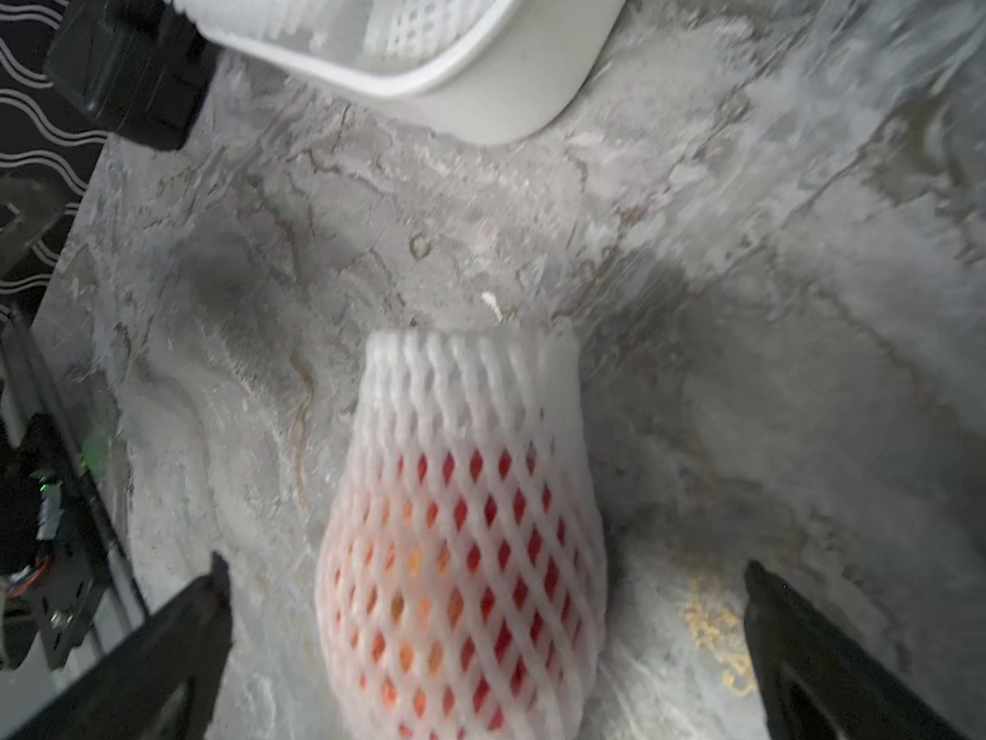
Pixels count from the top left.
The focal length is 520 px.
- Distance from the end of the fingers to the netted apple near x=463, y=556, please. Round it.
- Looks like 3 centimetres.
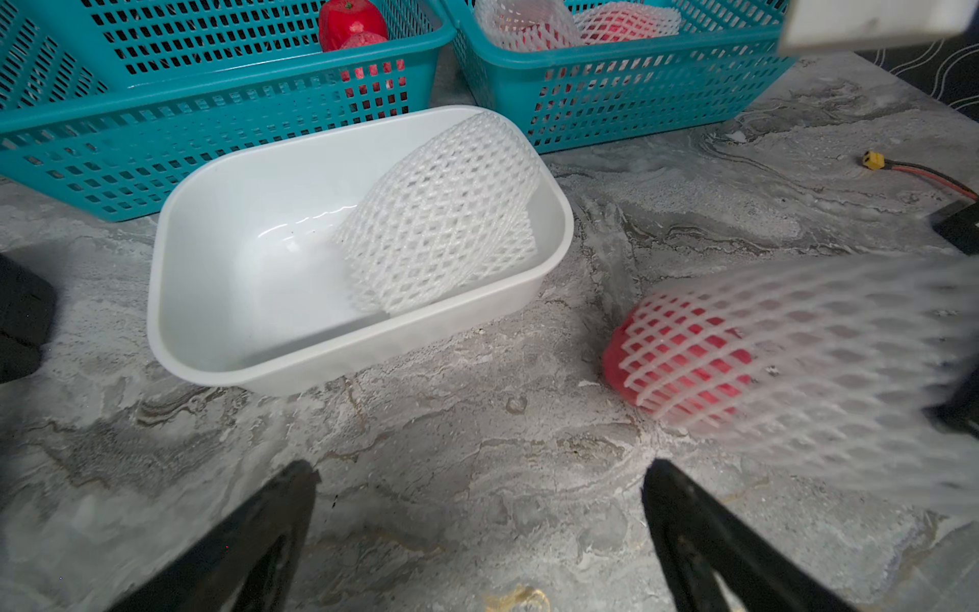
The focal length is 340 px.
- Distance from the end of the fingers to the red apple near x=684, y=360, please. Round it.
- Looks like 12 centimetres.
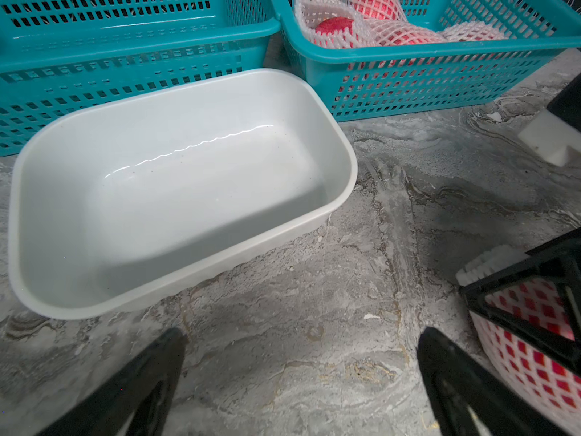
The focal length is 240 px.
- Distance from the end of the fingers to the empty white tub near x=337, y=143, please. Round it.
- Looks like 17 centimetres.
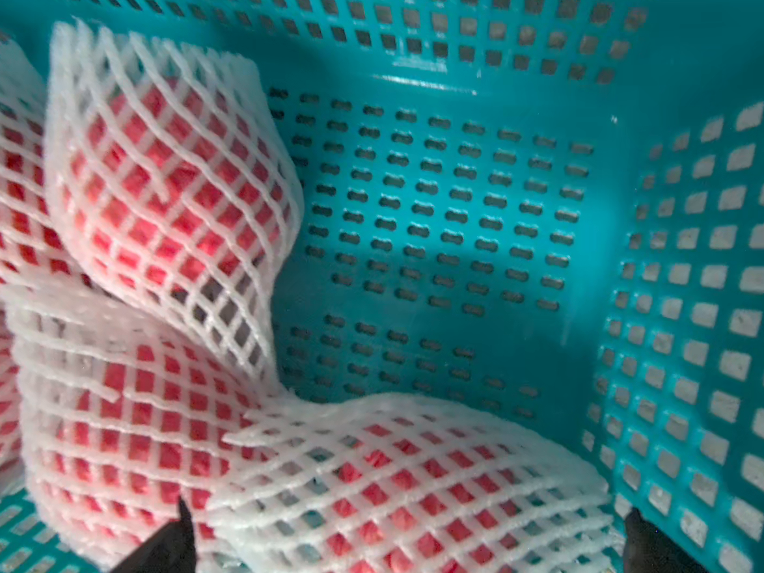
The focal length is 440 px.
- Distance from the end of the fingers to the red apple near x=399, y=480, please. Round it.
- Looks like 3 centimetres.
